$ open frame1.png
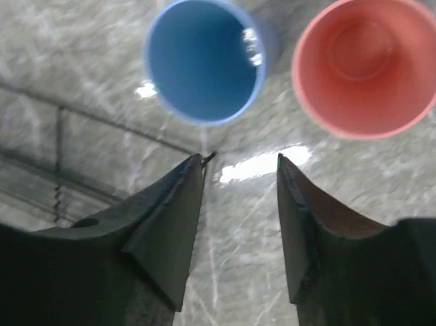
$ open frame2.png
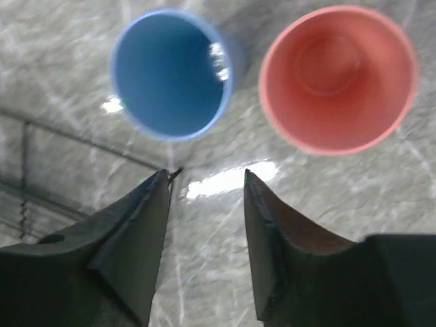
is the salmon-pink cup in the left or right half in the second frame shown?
right
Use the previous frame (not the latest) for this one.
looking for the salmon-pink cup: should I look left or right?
right
